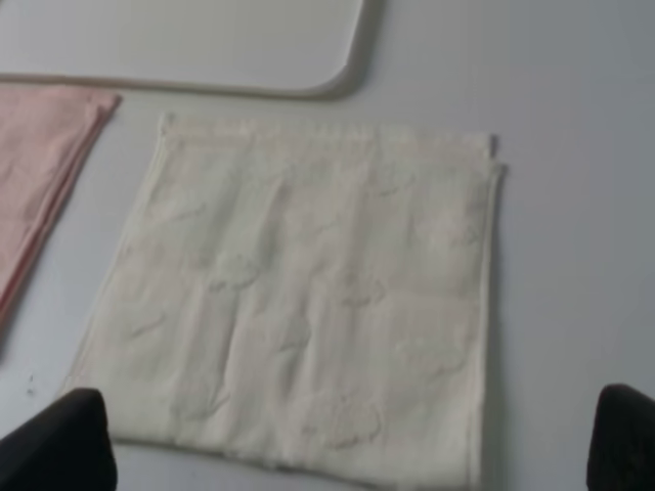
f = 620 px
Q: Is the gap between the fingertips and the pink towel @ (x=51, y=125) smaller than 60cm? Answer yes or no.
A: yes
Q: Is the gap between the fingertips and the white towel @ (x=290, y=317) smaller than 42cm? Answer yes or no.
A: yes
